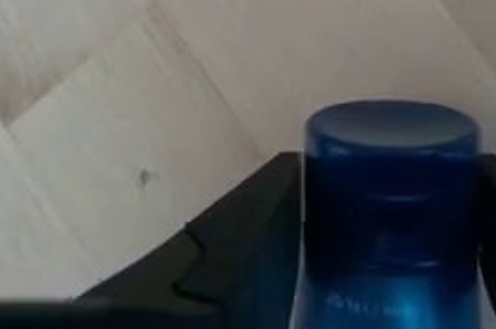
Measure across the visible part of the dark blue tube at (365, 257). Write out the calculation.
Real size ≈ 2.6 cm
Edge pixels: (306, 257), (474, 257)
Size in the image = 474 - 306 = 168 px
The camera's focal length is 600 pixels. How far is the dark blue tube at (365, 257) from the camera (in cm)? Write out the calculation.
Distance from the camera = focal length × real size / size in the image = 600 × 2.6 / 168 = 9.3 cm
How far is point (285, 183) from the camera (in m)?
0.09
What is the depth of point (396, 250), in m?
0.09
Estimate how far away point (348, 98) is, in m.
0.12
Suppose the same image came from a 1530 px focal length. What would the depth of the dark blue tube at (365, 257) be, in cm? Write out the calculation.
Distance from the camera = focal length × real size / size in the image = 1530 × 2.6 / 168 = 23.7 cm
